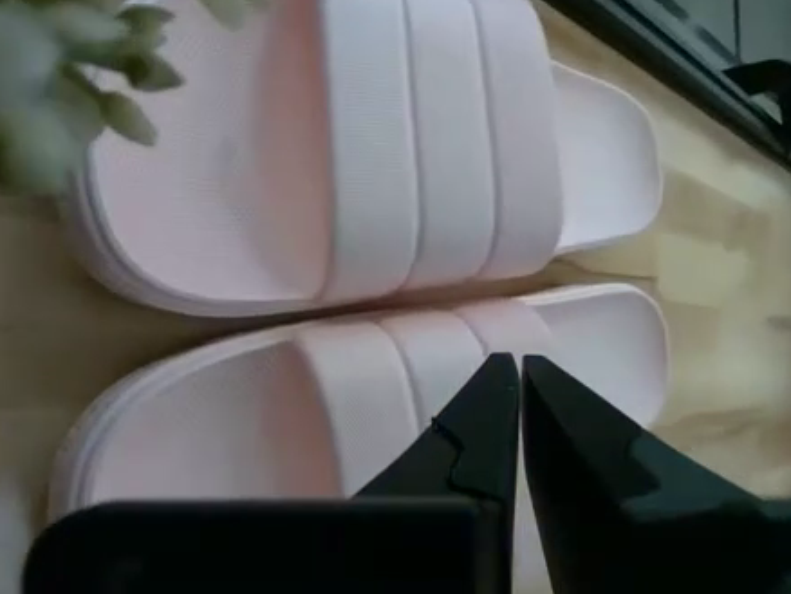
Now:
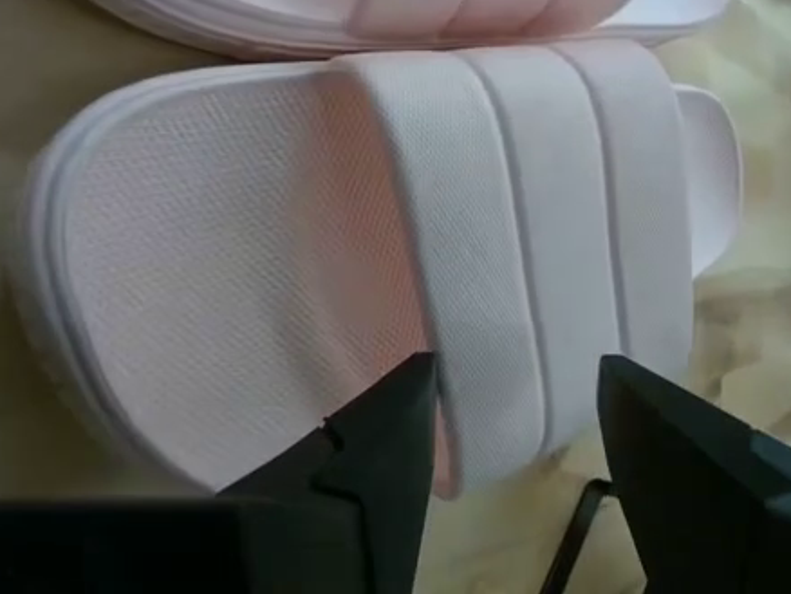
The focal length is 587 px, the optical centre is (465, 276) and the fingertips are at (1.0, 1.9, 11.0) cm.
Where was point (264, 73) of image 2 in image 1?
[246, 346]
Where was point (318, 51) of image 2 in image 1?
[291, 312]
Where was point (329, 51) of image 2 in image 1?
[300, 311]
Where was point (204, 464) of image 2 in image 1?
out of view
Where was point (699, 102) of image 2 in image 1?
[628, 298]
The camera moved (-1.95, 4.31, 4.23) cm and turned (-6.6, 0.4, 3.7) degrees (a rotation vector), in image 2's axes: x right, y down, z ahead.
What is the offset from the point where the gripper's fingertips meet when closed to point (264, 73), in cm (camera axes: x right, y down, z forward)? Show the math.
Same point in image 1: (246, 346)
Lens distortion: small
With the camera's turn undone = (246, 346) rotated by (6.6, -0.4, -3.7) degrees = (246, 292)
Disparity in y = 292 - 73 = 219 px
Pixels from centre = 292 - 276 = 16 px
Depth = (focal length × move down - pixels from centre × move ahead) / disparity = (587 × 4.31 - 16 × 4.23) / 219 = (2529.97 - 67.68) / 219 = 2462.29 / 219 = 11.2 cm
Right of the camera = (x - centre x) × depth / focal length = (264 - 465) × 11.2 / 587 = -3.8 cm
Down from the camera = (y - centre y) × depth / focal length = (73 - 276) × 11.2 / 587 = -3.9 cm
Offset = (right, down, depth) - fingertips = (-3.8, -3.9, 11.2) - (1.0, 1.9, 11.0) = (-4.8, -5.8, 0.2) cm
Between the fingers? no
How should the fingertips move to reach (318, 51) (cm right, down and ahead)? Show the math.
Same point in image 1: (291, 312)
Lens distortion: small
With the camera's turn undone = (291, 312) rotated by (6.6, -0.4, -3.7) degrees = (287, 256)
Disparity in y = 256 - 51 = 205 px
Pixels from centre = 256 - 276 = -20 px
Depth = (focal length × move down - pixels from centre × move ahead) / disparity = (587 × 4.31 - (-20) × 4.23) / 205 = (2529.97 - (-84.6)) / 205 = 2614.57 / 205 = 12.8 cm
Right of the camera = (x - centre x) × depth / focal length = (318 - 465) × 12.8 / 587 = -3.2 cm
Down from the camera = (y - centre y) × depth / focal length = (51 - 276) × 12.8 / 587 = -4.9 cm
Offset = (right, down, depth) - fingertips = (-3.2, -4.9, 12.8) - (1.0, 1.9, 11.0) = (-4.2, -6.8, 1.8) cm
Between the fingers? no
